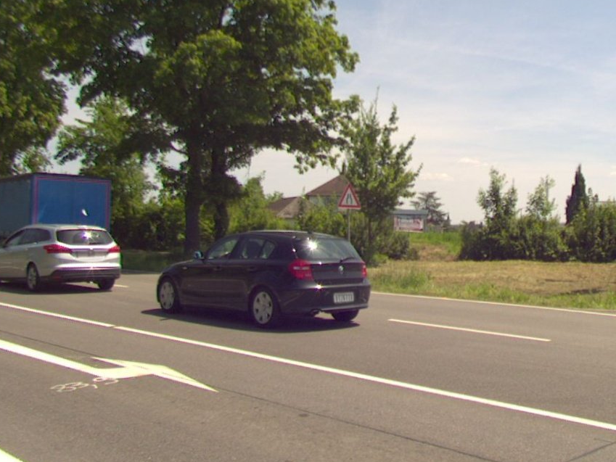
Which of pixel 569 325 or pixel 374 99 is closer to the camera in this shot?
pixel 569 325

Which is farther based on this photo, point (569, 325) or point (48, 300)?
point (48, 300)

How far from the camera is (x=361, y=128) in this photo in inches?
1079

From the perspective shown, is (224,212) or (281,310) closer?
(281,310)

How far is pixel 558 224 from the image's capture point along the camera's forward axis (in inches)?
1414

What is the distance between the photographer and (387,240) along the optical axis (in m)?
39.6

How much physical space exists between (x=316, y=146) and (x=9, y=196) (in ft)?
40.5

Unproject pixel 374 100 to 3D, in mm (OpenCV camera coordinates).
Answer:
(2569, -4811, 27319)

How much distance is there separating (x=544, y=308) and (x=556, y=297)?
3.03 m

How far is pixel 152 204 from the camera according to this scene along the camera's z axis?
47282 millimetres

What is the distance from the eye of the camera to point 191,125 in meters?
29.1

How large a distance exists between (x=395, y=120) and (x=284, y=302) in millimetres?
20274

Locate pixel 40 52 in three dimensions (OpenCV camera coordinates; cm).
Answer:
(-1060, -703, 3102)

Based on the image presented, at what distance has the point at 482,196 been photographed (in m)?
37.2

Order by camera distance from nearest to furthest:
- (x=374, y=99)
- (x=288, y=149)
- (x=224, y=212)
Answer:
(x=374, y=99), (x=288, y=149), (x=224, y=212)

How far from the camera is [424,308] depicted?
13.4m

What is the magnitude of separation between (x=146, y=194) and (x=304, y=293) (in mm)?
35962

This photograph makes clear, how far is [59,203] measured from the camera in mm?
24667

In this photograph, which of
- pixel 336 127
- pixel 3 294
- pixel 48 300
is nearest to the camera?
pixel 48 300

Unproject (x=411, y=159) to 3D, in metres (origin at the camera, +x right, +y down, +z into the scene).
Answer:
(4.18, -2.79, 28.76)

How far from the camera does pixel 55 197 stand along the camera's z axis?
80.4ft

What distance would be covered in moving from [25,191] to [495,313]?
18055 millimetres

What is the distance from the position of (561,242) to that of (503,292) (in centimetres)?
2103
